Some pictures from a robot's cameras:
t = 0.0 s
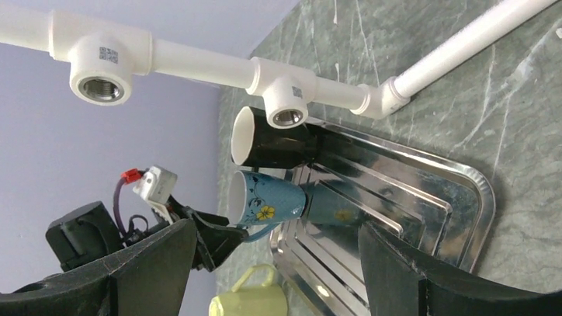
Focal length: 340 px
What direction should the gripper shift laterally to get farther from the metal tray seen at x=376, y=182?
left
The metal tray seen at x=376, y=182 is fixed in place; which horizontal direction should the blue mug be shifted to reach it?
right
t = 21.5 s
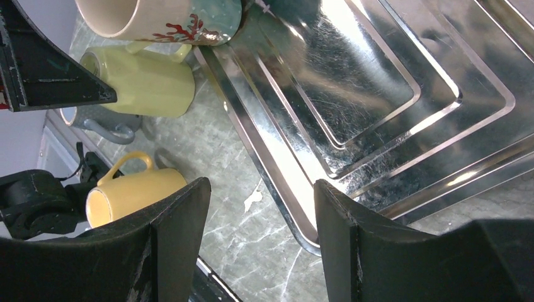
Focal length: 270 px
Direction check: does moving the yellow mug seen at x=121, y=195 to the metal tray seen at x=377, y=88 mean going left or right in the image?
right
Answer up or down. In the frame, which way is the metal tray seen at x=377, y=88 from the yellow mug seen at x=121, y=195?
up
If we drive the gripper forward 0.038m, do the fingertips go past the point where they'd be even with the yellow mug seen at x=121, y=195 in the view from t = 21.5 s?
No.
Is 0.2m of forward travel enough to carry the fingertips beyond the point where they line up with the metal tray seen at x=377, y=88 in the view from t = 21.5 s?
Yes.
